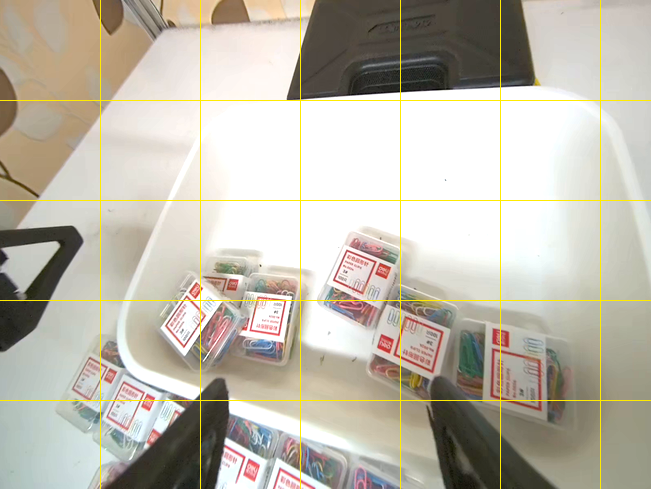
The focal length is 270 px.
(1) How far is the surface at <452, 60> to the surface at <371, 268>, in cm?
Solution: I'd say 19.6 cm.
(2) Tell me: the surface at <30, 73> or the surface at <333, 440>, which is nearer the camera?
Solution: Looks like the surface at <333, 440>.
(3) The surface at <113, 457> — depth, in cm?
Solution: Roughly 24.5 cm from the viewpoint.
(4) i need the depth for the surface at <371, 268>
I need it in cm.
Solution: About 22.1 cm from the camera.
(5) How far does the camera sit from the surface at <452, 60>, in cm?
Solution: The depth is 25.1 cm.
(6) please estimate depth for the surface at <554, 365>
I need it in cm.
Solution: It's roughly 17.7 cm from the lens.
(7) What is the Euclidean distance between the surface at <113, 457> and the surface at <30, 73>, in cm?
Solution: 63.7 cm
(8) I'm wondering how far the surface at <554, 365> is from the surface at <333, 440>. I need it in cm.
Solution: That's roughly 14.8 cm.
